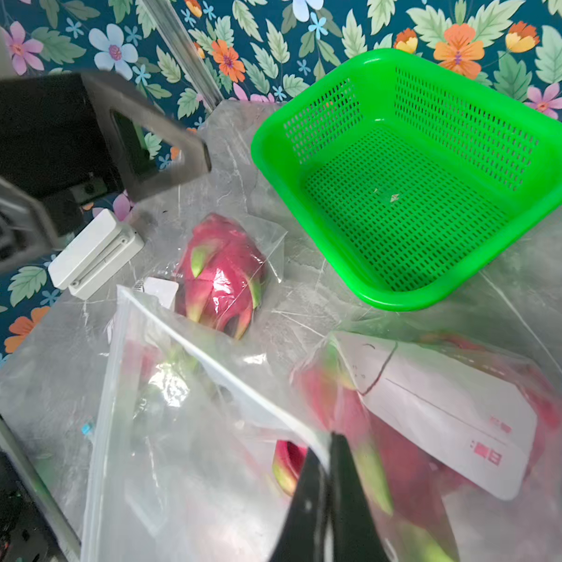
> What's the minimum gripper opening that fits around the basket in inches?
10.3 inches
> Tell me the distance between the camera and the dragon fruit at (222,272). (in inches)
14.2 inches
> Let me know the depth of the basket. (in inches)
18.5 inches
